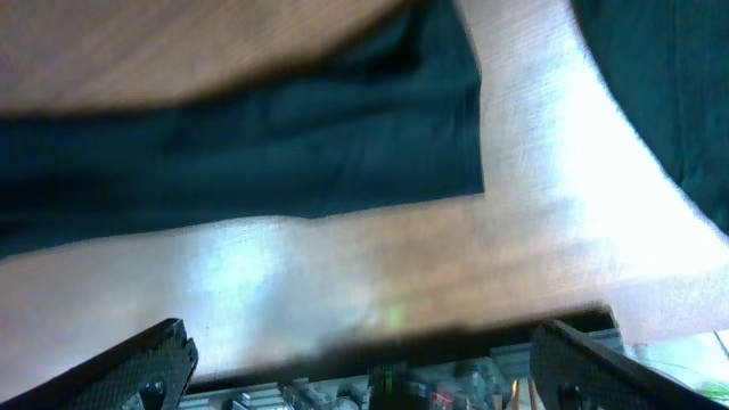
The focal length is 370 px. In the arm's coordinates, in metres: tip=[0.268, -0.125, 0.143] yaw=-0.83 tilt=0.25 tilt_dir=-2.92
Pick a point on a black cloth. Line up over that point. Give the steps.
Black cloth: pixel (345, 138)
Going straight down, the gripper lands at: (394, 111)
Error right in the picture ≈ -0.030 m
Error up in the picture ≈ -0.020 m
Picture right, in the arm's axes = (cos(yaw), sin(yaw)) = (cos(-0.83), sin(-0.83)) = (0.675, -0.738)
Picture up, in the arm's axes = (-sin(yaw), cos(yaw)) = (0.738, 0.675)
Move = error right · picture right + error up · picture up = -0.030 · (0.675, -0.738) + (-0.020) · (0.738, 0.675) = (-0.035, 0.009) m
Goal = tip + move = (0.268, -0.125) + (-0.035, 0.009) = (0.233, -0.116) m
Distance to move = √((-0.035)² + 0.009²) = 0.036 m
Already lined up (within 0.02 m)? 0.036 ≥ 0.02, so no
